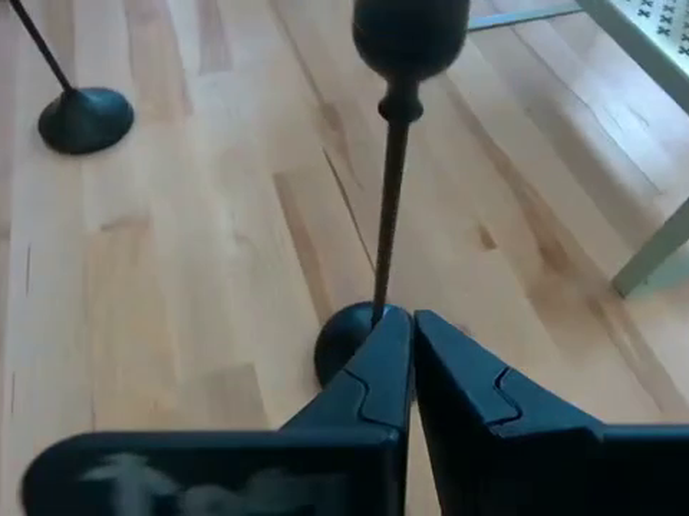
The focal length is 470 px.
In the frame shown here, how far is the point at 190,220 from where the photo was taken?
33.1 cm

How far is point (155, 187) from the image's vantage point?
0.35 meters

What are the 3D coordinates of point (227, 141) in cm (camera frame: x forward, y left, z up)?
(37.1, 9.0, 9.1)

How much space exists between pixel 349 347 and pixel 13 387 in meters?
0.19

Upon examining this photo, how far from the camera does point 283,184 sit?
34.8 centimetres

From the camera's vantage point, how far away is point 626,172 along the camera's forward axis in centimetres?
35.2

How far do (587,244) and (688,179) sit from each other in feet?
0.38

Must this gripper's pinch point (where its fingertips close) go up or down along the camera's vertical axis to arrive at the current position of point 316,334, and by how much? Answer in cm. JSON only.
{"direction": "down", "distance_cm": 2.9}

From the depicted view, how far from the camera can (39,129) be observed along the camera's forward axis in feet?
1.22

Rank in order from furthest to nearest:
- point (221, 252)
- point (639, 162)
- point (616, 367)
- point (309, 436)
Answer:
1. point (639, 162)
2. point (221, 252)
3. point (616, 367)
4. point (309, 436)

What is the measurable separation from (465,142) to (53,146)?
0.32m

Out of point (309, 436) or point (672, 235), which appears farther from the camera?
point (672, 235)

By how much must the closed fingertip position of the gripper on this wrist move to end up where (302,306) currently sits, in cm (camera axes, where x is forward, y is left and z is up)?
(18.8, 4.4, -1.2)

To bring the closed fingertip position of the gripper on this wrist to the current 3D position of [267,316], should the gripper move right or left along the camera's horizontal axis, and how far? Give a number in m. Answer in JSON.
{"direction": "left", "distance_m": 0.065}

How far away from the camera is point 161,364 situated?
0.912 ft

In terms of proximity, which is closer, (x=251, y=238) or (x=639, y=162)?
(x=251, y=238)

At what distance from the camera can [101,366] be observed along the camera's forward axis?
10.95 inches

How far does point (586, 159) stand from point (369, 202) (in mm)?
179

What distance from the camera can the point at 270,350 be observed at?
28.2 centimetres

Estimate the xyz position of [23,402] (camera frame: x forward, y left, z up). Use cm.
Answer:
(26.8, 17.6, -7.9)

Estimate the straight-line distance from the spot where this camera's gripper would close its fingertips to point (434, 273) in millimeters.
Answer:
204

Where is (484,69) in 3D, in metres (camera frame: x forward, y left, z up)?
(0.416, -0.127, 0.172)

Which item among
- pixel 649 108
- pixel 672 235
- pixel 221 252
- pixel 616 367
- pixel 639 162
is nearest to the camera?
pixel 672 235

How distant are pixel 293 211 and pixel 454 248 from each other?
0.12 meters

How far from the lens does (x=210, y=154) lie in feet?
1.19

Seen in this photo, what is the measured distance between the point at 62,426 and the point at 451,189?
0.928ft

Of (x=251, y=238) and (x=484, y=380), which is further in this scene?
(x=251, y=238)
